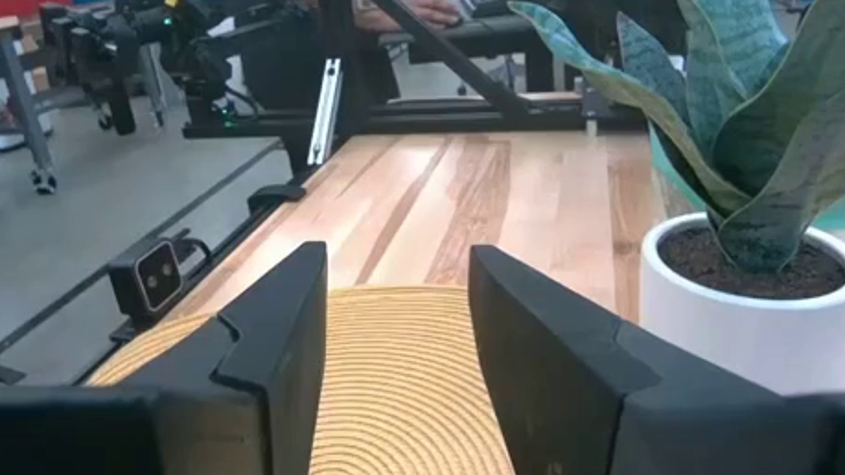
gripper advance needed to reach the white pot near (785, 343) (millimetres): 121
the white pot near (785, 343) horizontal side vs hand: right
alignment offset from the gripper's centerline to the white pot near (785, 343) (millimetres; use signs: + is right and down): (184, 110)
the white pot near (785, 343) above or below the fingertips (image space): below
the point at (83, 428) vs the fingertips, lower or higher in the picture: lower
